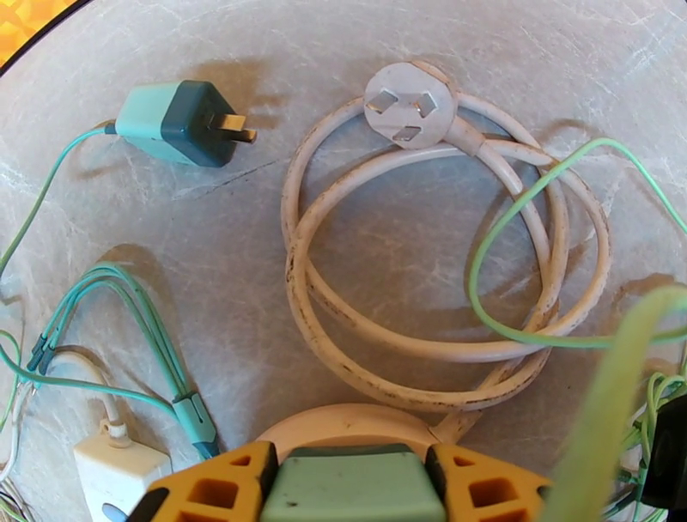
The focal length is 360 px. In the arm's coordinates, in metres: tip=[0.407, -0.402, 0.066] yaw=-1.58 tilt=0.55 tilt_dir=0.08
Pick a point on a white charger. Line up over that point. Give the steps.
White charger: at (117, 464)
Spot straight below the gripper: (355, 452)
Gap right in the image ≈ -0.110 m
Gap up in the image ≈ -0.037 m
Image right, in the arm's axes = (cos(yaw), sin(yaw)) = (cos(-1.58), sin(-1.58)) = (-0.009, -1.000)
Image up, in the arm's axes = (-sin(yaw), cos(yaw)) = (1.000, -0.009)
Move = gap right × image right + gap up × image up = -0.110 × (-0.009, -1.000) + (-0.037) × (1.000, -0.009) = (-0.036, 0.110) m
Goal = tip + move = (0.407, -0.402) + (-0.036, 0.110) = (0.371, -0.292) m
Distance to move = √((-0.036)² + 0.110²) = 0.116 m
Lined up to begin with (within 0.02 m)? 0.116 ≥ 0.02, so no
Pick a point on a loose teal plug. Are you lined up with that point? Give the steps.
Loose teal plug: at (176, 123)
Spot straight below the gripper: (355, 452)
Gap right in the image ≈ -0.067 m
Gap up in the image ≈ 0.105 m
Image right, in the arm's axes = (cos(yaw), sin(yaw)) = (cos(-1.58), sin(-1.58)) = (-0.009, -1.000)
Image up, in the arm's axes = (-sin(yaw), cos(yaw)) = (1.000, -0.009)
Move = gap right × image right + gap up × image up = -0.067 × (-0.009, -1.000) + 0.105 × (1.000, -0.009) = (0.106, 0.066) m
Goal = tip + move = (0.407, -0.402) + (0.106, 0.066) = (0.513, -0.336) m
Distance to move = √(0.106² + 0.066²) = 0.125 m
Lined up (within 0.02 m)? 0.125 ≥ 0.02, so no
